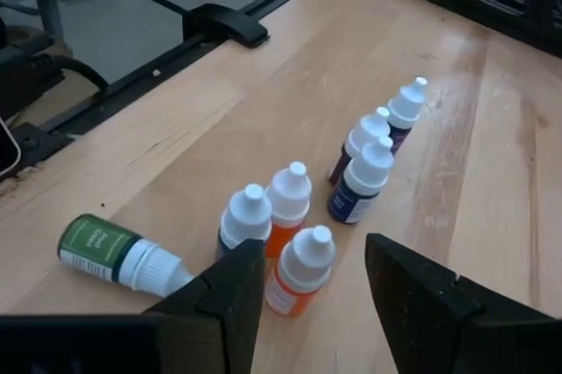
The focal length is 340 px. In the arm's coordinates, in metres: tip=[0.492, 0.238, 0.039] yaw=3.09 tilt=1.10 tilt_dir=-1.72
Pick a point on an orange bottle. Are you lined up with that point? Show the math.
Orange bottle: at (298, 272)
Going straight down, the gripper lands at: (315, 245)
Error right in the picture ≈ -0.006 m
Error up in the picture ≈ -0.007 m
Picture right, in the arm's axes = (cos(yaw), sin(yaw)) = (cos(3.09), sin(3.09)) = (-0.999, 0.052)
Picture up, in the arm's axes = (-sin(yaw), cos(yaw)) = (-0.052, -0.999)
Move = error right × picture right + error up × picture up = -0.006 × (-0.999, 0.052) + (-0.007) × (-0.052, -0.999) = (0.006, 0.007) m
Goal = tip + move = (0.492, 0.238) + (0.006, 0.007) = (0.498, 0.245) m
Distance to move = √(0.006² + 0.007²) = 0.009 m
Lined up (within 0.02 m)? 0.009 < 0.02, so yes
